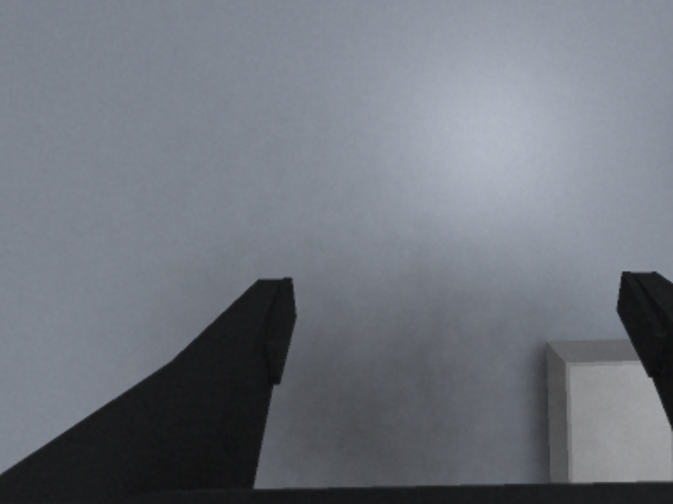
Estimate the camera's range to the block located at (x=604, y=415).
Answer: About 0.257 m.
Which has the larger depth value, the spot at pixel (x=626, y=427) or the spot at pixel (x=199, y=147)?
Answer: The spot at pixel (x=199, y=147).
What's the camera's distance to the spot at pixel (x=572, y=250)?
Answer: About 0.292 m.
